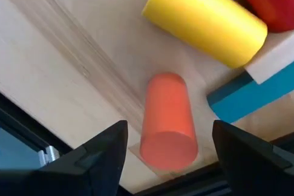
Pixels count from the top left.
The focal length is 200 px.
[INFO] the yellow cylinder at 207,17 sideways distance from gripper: right: 1.3 cm
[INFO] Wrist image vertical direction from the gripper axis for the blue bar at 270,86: up
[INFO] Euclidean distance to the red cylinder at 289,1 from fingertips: 8.0 cm
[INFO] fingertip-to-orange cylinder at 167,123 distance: 1.6 cm
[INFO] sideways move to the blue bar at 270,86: right: 6.2 cm
